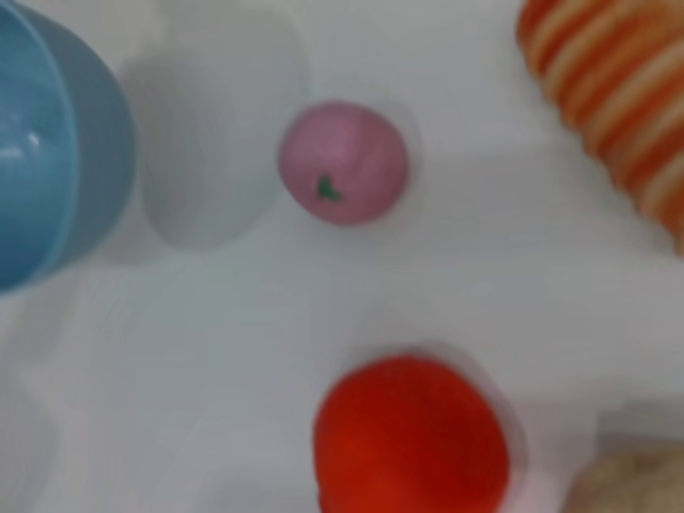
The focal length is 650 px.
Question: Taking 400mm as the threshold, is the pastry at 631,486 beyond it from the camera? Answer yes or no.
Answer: no

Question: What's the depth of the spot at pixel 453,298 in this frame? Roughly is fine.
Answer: Estimated at 307mm.

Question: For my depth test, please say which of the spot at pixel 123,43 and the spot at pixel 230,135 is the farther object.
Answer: The spot at pixel 123,43 sits farther back.

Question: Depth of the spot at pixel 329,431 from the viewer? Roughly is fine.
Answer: 263mm or so.

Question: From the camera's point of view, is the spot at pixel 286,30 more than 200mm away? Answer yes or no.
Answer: yes

